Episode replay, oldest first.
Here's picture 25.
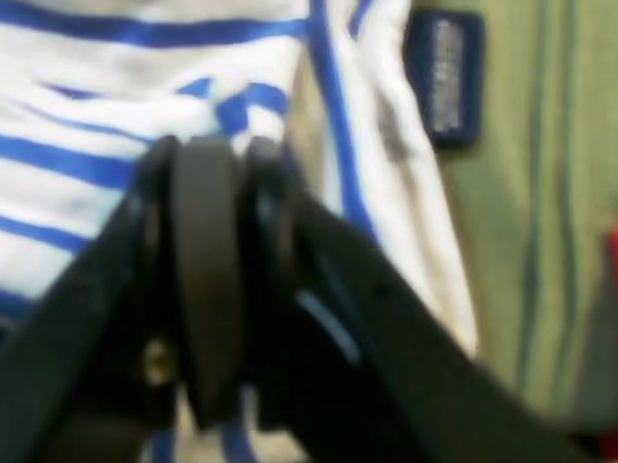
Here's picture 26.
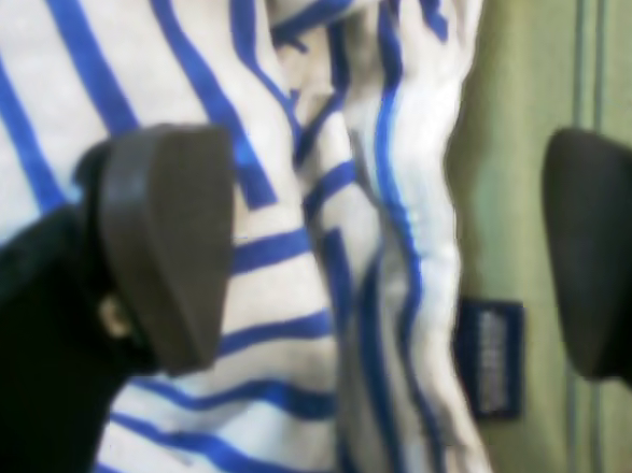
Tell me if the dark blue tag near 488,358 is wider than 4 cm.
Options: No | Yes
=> No
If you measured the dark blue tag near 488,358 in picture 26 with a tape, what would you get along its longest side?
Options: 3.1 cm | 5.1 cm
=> 3.1 cm
